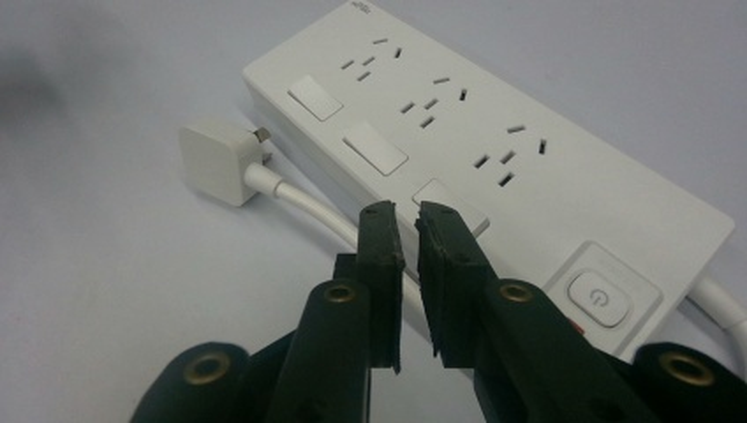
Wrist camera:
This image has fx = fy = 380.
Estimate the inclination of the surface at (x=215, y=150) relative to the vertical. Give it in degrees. ~28 degrees
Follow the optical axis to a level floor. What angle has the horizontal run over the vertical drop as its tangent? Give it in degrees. ~29 degrees
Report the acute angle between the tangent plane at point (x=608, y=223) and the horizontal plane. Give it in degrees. ~1 degree
